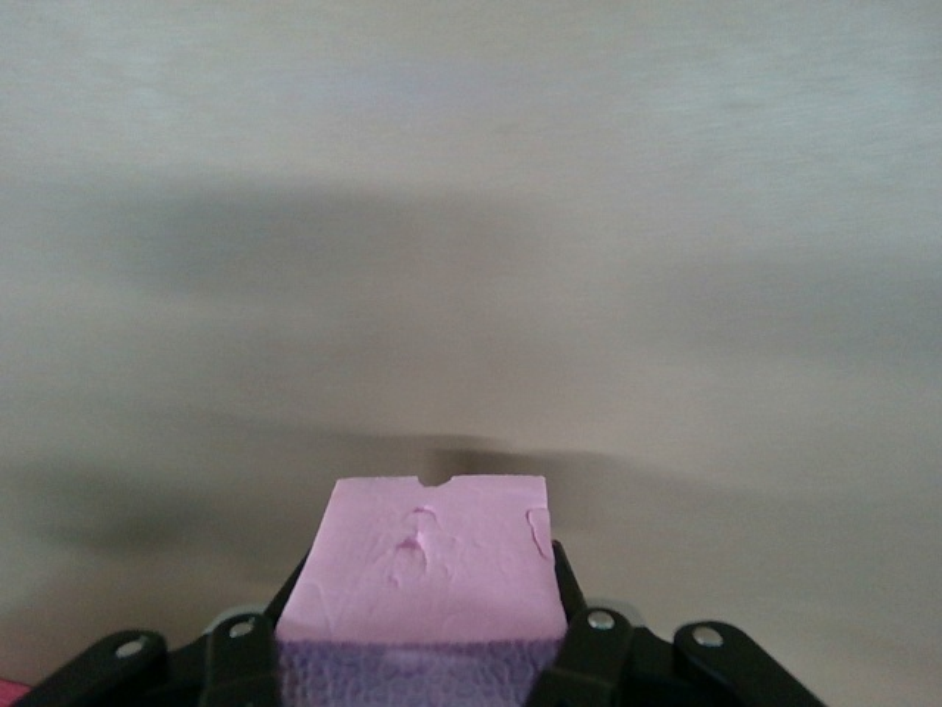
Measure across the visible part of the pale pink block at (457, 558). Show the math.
True size ≈ 5.6 cm
Edges: (306, 562), (552, 557)
Apparent size = √((552 - 306)² + (562 - 557)²) = 246 px
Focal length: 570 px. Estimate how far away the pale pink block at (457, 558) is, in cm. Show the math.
Distance from the camera = focal length · true size / apparent size = 570 · 5.6 / 246 = 13.0 cm
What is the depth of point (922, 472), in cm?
18.9
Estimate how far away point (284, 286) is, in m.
0.190
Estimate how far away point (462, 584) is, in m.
0.121
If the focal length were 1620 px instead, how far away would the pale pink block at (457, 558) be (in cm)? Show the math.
Distance from the camera = focal length · true size / apparent size = 1620 · 5.6 / 246 = 36.9 cm
